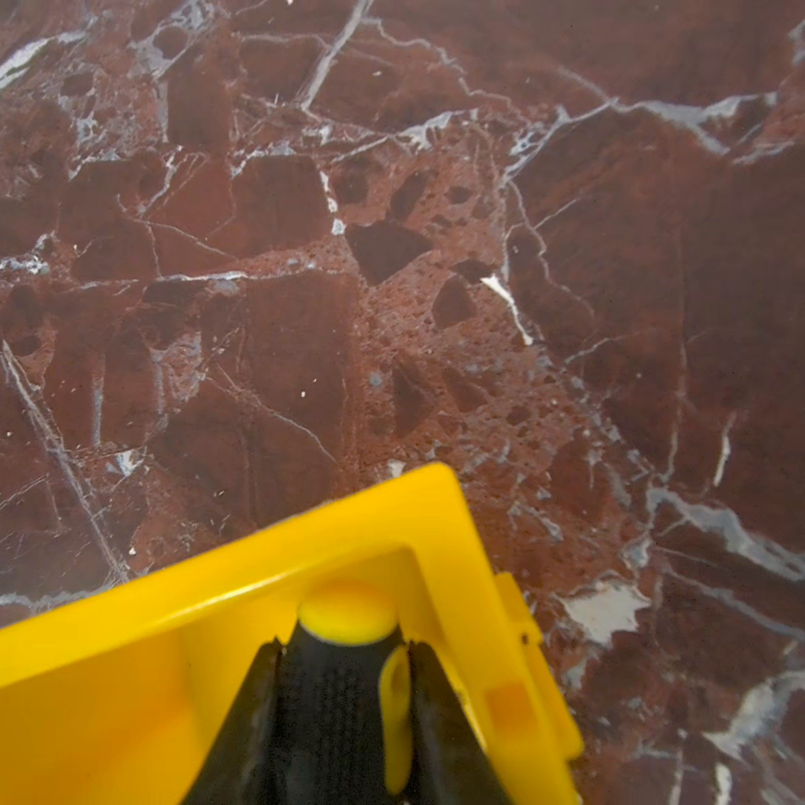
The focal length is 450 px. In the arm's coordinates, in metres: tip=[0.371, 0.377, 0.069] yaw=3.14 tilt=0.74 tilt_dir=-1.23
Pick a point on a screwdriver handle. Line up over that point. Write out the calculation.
Screwdriver handle: at (329, 704)
Where the gripper would land: (334, 663)
Offset right in the picture ≈ 0.006 m
Offset up in the picture ≈ 0.000 m
Picture right, in the arm's axes = (cos(yaw), sin(yaw)) = (cos(3.14), sin(3.14)) = (-1.000, 0.002)
Picture up, in the arm's axes = (-sin(yaw), cos(yaw)) = (-0.002, -1.000)
Move = offset right × picture right + offset up × picture up = 0.006 × (-1.000, 0.002) + 0.000 × (-0.002, -1.000) = (-0.006, 0.000) m
Goal = tip + move = (0.371, 0.377) + (-0.006, 0.000) = (0.365, 0.377) m
Length of the move = √((-0.006)² + 0.000²) = 0.006 m
Lined up to begin with (within 0.02 m)? 0.006 < 0.02, so yes
